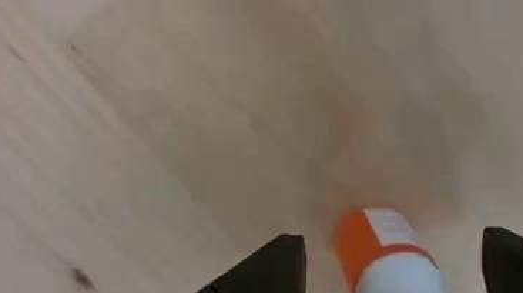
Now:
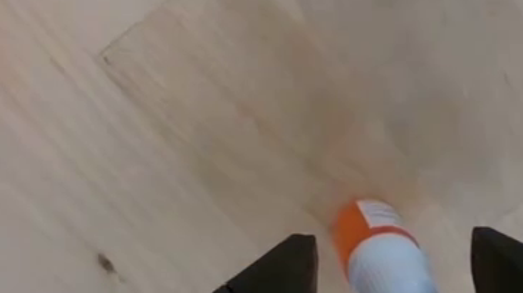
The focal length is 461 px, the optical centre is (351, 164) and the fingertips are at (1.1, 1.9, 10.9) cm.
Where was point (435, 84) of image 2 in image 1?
[453, 79]
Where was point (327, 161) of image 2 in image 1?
[328, 164]
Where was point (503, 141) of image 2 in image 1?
out of view
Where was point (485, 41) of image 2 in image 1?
[512, 32]
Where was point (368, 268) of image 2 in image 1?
out of view
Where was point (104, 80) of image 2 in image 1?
[71, 70]
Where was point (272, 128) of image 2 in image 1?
[266, 126]
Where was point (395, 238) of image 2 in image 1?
[411, 259]
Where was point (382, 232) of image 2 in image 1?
[396, 251]
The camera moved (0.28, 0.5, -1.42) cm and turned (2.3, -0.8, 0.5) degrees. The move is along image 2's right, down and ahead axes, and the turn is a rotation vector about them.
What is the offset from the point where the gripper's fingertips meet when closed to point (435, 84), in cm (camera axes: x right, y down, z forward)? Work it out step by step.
Same point in image 1: (453, 79)
Lens distortion: small
With the camera's turn undone = (453, 79) rotated by (-2.3, 0.8, -0.5) degrees = (458, 97)
Parallax in x = 458 − 435 = 23 px
Pixels from centre = 458 − 351 = 107 px
Depth = (focal length × move right − pixels from centre × move ahead) ÷ parallax = (461 × 0.28 − 107 × (-1.42)) ÷ 23 = (129.08 − (-151.94)) ÷ 23 = 281.02 ÷ 23 = 12.2 cm
Right of the camera = (x − centre x) × depth ÷ focal length = (435 − 351) × 12.2 ÷ 461 = 2.2 cm
Down from the camera = (y − centre y) × depth ÷ focal length = (84 − 164) × 12.2 ÷ 461 = -2.1 cm
From the fingertips = (right, down, depth) − fingertips = (2.2, -2.1, 12.2) − (1.1, 1.9, 10.9) = (1.1, -4.0, 1.3) cm
Would closing now pinch that exact spot? no
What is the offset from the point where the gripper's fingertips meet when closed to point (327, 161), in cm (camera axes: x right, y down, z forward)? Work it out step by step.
Same point in image 1: (328, 164)
Lens distortion: small
With the camera's turn undone = (328, 164) rotated by (-2.3, 0.8, -0.5) degrees = (335, 183)
Parallax in y = 183 − 161 = 22 px
Pixels from centre = 183 − 164 = 19 px
Depth = (focal length × move down − pixels from centre × move ahead) ÷ parallax = (461 × 0.5 − 19 × (-1.42)) ÷ 22 = (230.5 − (-26.98)) ÷ 22 = 257.48 ÷ 22 = 11.7 cm
Right of the camera = (x − centre x) × depth ÷ focal length = (327 − 351) × 11.7 ÷ 461 = -0.6 cm
Down from the camera = (y − centre y) × depth ÷ focal length = (161 − 164) × 11.7 ÷ 461 = -0.1 cm
From the fingertips = (right, down, depth) − fingertips = (-0.6, -0.1, 11.7) − (1.1, 1.9, 10.9) = (-1.7, -2.0, 0.8) cm
Would closing now pinch that exact spot? maybe
